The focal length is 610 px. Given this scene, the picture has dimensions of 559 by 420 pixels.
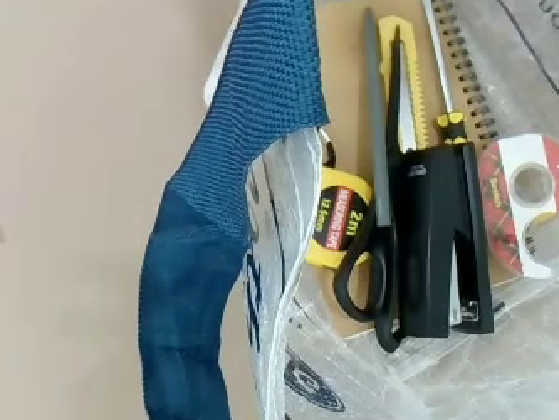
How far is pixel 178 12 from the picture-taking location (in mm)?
397

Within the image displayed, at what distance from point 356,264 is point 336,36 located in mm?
142

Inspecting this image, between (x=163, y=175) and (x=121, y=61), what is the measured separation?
8.4cm

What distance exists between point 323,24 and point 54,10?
0.187m

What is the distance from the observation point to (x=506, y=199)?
1.143ft

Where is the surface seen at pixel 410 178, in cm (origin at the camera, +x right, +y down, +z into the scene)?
(7.4, -1.8, 34.0)

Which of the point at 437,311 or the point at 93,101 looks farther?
the point at 93,101

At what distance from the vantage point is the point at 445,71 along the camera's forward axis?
0.363 metres

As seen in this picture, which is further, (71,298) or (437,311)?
(71,298)

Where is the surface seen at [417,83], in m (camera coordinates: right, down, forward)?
(0.082, -0.077, 0.356)

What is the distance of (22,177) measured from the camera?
0.387 meters

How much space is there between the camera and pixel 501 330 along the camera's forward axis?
36.8 cm

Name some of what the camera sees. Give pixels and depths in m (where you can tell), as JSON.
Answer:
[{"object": "navy handle", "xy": [198, 321]}, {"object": "yellow tape measure", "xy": [338, 212], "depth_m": 0.345}, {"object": "black stapler", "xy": [444, 229], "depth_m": 0.333}]

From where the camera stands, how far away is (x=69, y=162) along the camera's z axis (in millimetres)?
389

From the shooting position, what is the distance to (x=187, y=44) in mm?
396

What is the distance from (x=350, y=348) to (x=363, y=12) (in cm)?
20.9

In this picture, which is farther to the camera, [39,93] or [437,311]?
[39,93]

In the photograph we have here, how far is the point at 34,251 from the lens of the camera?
0.385 metres
